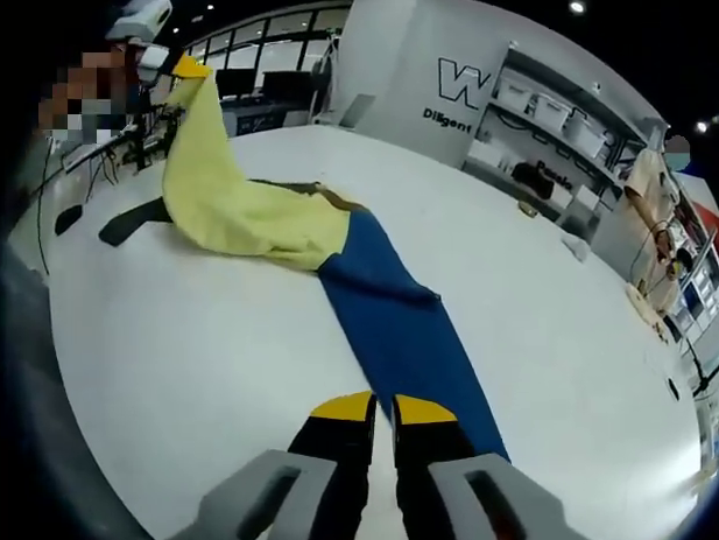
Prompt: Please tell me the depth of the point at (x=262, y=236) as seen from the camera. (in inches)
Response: around 11 inches

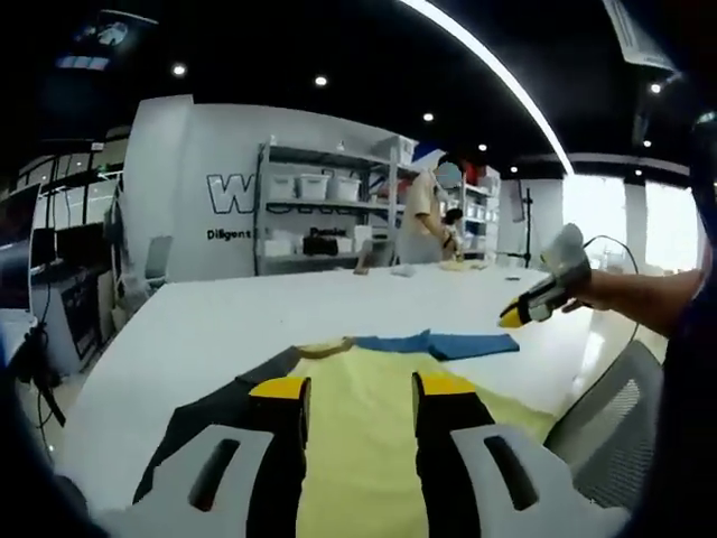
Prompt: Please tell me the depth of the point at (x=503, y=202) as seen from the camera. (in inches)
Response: around 190 inches

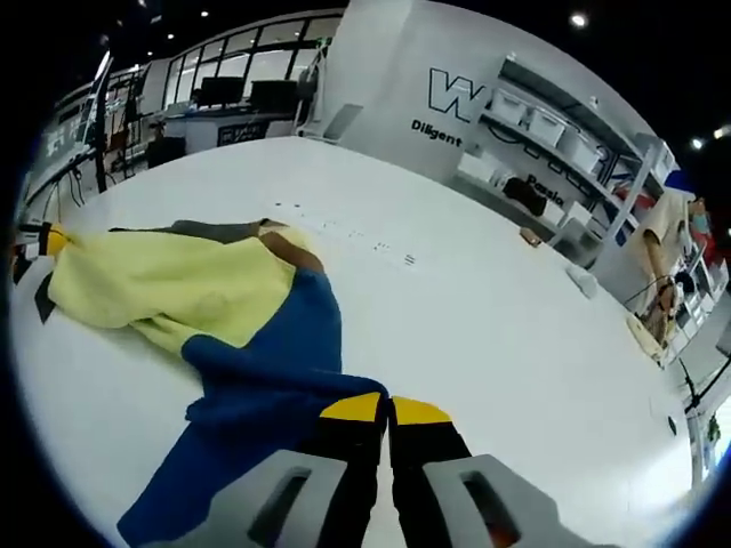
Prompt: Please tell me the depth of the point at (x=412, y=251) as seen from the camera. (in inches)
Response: around 9 inches

